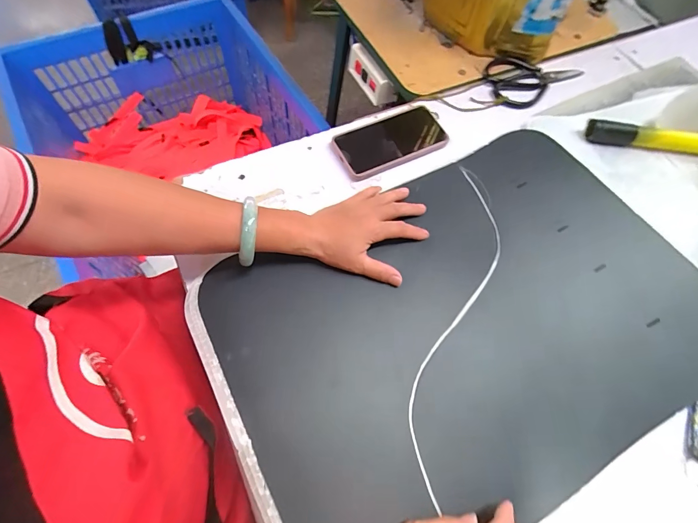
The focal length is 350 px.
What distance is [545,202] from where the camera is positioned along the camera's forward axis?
0.468 meters

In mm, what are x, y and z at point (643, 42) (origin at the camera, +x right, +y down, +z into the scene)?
(574, -427, 688)

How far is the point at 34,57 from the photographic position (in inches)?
36.05

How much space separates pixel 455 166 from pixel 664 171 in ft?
0.948

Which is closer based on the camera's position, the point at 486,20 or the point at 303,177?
the point at 303,177

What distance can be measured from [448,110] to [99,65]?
38.67 inches

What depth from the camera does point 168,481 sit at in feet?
0.874

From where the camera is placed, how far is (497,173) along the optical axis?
49.1cm

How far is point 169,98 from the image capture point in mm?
1133

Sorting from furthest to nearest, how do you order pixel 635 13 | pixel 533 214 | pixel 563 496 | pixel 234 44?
pixel 635 13, pixel 234 44, pixel 533 214, pixel 563 496

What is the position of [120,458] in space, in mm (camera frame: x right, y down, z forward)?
(-140, 121, 216)

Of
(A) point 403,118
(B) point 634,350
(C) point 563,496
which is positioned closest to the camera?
(C) point 563,496

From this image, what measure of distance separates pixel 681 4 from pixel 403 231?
39.45 inches

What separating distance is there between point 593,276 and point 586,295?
0.083 feet

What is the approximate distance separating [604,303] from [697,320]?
86 mm

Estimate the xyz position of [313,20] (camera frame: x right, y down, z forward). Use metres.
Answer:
(-0.160, -1.082, 1.585)

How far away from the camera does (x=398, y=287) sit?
421 millimetres

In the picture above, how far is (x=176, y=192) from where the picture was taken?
1.081 feet

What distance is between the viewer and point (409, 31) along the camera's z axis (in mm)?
707

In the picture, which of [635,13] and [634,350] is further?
[635,13]

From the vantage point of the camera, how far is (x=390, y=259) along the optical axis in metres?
0.438

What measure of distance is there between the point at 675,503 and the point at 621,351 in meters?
0.145

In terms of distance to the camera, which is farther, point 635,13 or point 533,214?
point 635,13
